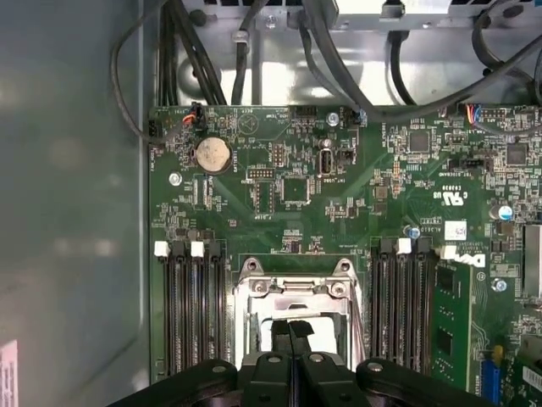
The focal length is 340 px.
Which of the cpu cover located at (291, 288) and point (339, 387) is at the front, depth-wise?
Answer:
Point (339, 387), I think.
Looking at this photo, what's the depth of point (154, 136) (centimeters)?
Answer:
That's 19.4 centimeters.
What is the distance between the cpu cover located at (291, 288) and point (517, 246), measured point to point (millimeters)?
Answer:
approx 138 millimeters
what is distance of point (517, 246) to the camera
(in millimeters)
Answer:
About 200 millimeters.
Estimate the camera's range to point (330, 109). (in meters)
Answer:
About 0.201 meters.
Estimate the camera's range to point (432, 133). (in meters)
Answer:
The depth is 0.200 meters.
